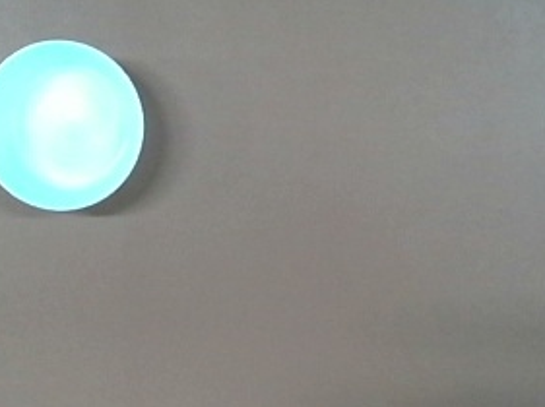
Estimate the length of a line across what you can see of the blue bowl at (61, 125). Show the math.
Physical span: about 12.3 cm
Edges: (61, 41), (61, 212)
Apparent span = 212 - 41 = 171 px
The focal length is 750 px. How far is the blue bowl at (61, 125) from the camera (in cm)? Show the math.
Depth = focal length * physical span / apparent span = 750 * 12.3 / 171 = 53.9 cm
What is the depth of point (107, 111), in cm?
55.7
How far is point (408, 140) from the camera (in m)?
0.562
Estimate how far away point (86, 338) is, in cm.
59.1
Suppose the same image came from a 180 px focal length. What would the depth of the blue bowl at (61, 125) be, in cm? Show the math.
Depth = focal length * physical span / apparent span = 180 * 12.3 / 171 = 12.9 cm
